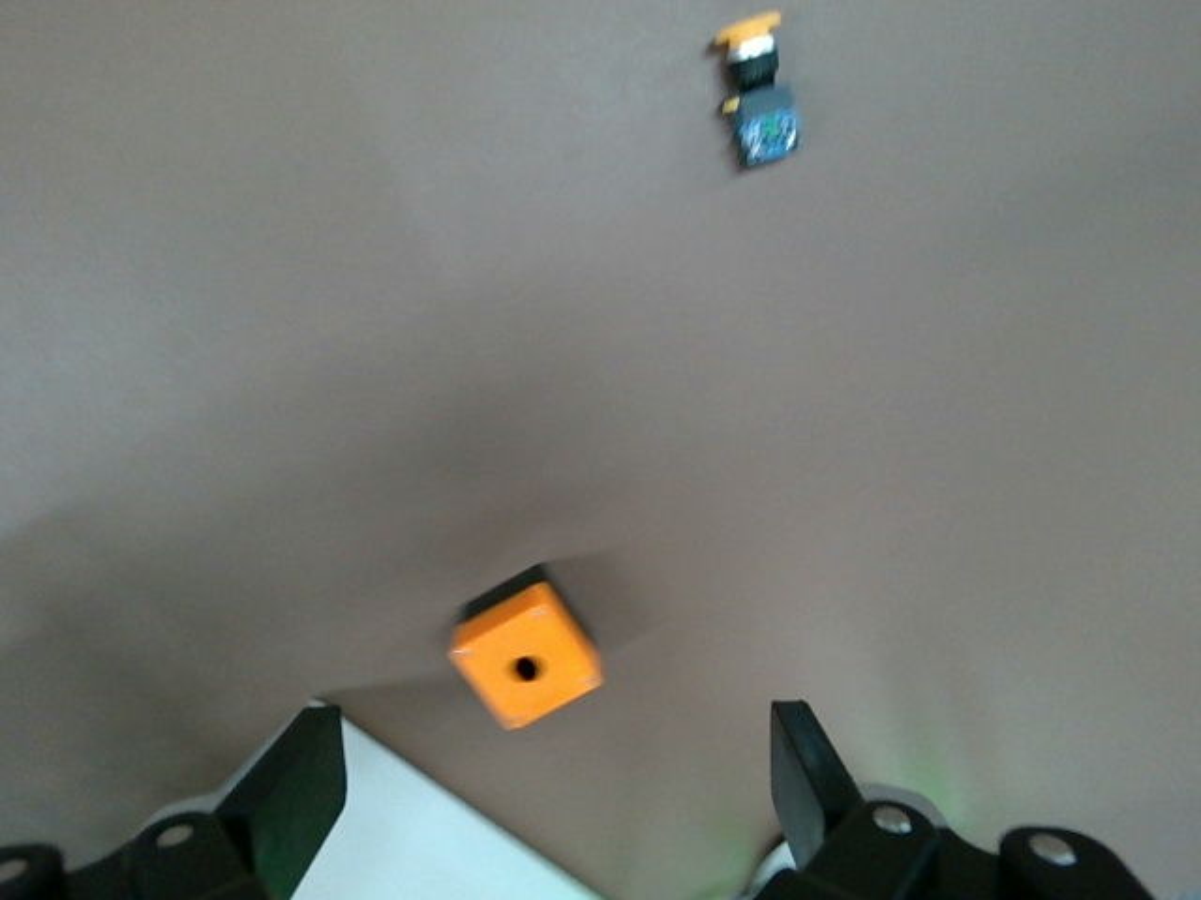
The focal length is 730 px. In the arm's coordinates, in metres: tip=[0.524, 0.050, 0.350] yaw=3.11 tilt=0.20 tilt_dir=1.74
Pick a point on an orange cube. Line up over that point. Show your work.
Orange cube: at (528, 653)
Where the gripper would land: (562, 382)
Error right in the image ≈ -0.027 m
Error up in the image ≈ -0.175 m
Image right, in the arm's axes = (cos(yaw), sin(yaw)) = (cos(3.11), sin(3.11)) = (-1.000, 0.032)
Image up, in the arm's axes = (-sin(yaw), cos(yaw)) = (-0.032, -1.000)
Move = error right × image right + error up × image up = -0.027 × (-1.000, 0.032) + (-0.175) × (-0.032, -1.000) = (0.033, 0.174) m
Target = tip + move = (0.524, 0.050) + (0.033, 0.174) = (0.557, 0.224) m
Distance to move = √(0.033² + 0.174²) = 0.177 m
Lined up already (within 0.02 m)? 0.177 ≥ 0.02, so no
